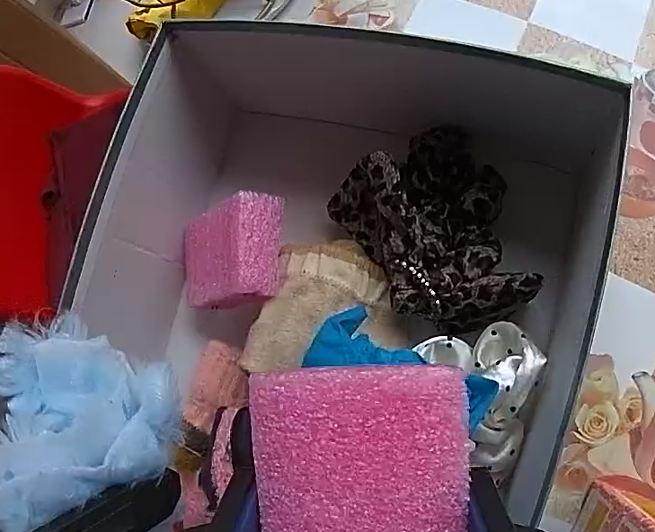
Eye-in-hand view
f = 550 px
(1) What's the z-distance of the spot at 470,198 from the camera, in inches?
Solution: 9.8in.
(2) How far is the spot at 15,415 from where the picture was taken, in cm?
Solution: 13.2cm.
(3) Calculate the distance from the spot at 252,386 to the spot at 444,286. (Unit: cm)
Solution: 14.5cm.
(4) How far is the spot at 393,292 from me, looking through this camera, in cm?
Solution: 24.4cm.
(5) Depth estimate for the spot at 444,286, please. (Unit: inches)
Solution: 9.4in.
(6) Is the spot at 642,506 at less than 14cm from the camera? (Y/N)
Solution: N.
